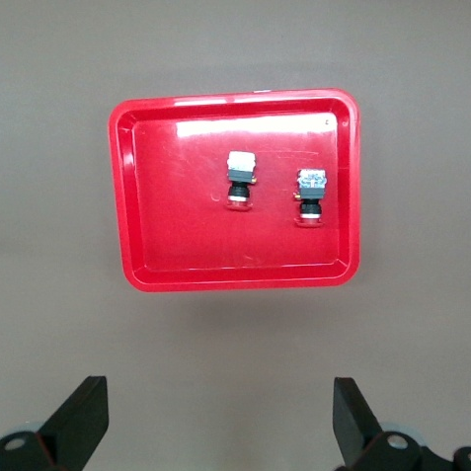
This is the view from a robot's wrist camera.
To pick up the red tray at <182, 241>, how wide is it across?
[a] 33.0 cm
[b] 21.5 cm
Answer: a
